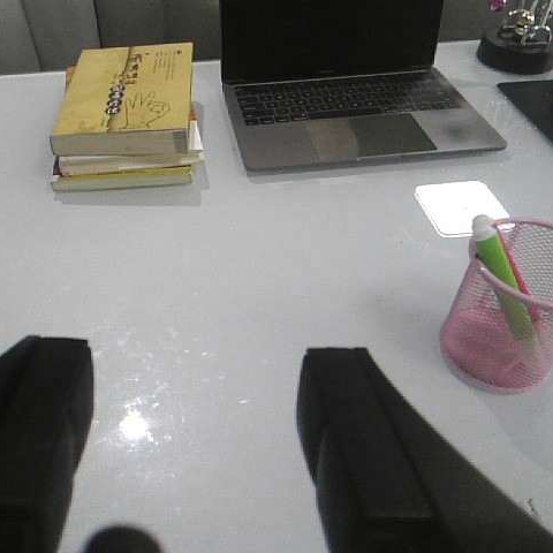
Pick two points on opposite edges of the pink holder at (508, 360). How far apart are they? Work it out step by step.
Physical size ≈ 12.6 cm
Edges: (487, 386), (542, 222)
Size in pixels = √((542 − 487)² + (386 − 222)²) = 173 px
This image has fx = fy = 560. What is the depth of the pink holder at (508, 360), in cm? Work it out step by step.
Depth = focal length × physical size ÷ size in pixels = 560 × 12.6 ÷ 173 = 40.8 cm
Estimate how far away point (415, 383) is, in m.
0.430
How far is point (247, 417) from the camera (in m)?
0.410
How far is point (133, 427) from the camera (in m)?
0.407
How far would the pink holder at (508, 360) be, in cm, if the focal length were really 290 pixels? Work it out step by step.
Depth = focal length × physical size ÷ size in pixels = 290 × 12.6 ÷ 173 = 21.1 cm
